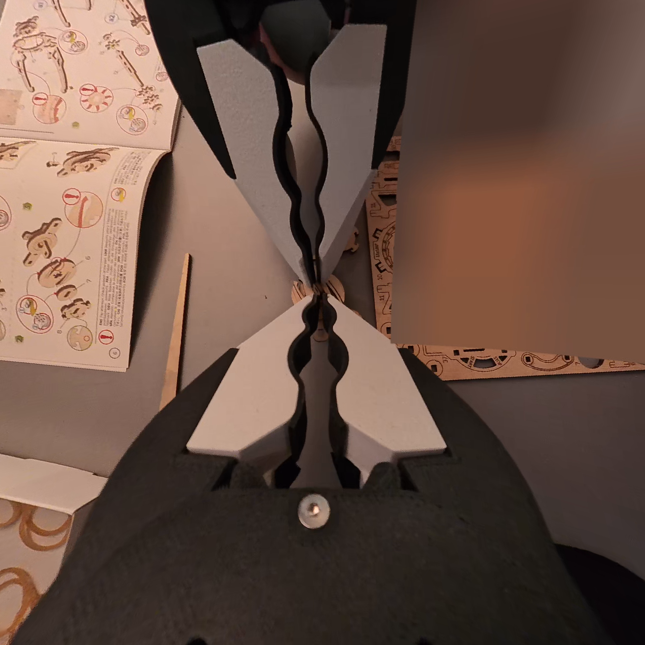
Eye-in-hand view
Work out how far pixel <390, 29> is from the camera's viewpoint. In cm, please. Number only. Answer: 8.6
Looking at this photo, what's the depth of pixel <345, 153> (cm)? Number only. Answer: 10.8
is pixel <167, 391> more distant from the lens than pixel <45, 65>
Return a boolean. Answer: False
dist pixel <345, 153> to pixel <167, 391> (cm)? Number only. Answer: 15.5
Would you say pixel <112, 220> sits under 8 centimetres away from the camera? Return a boolean. Answer: False
the depth at pixel <452, 445> (cm)? Number only. Answer: 6.5
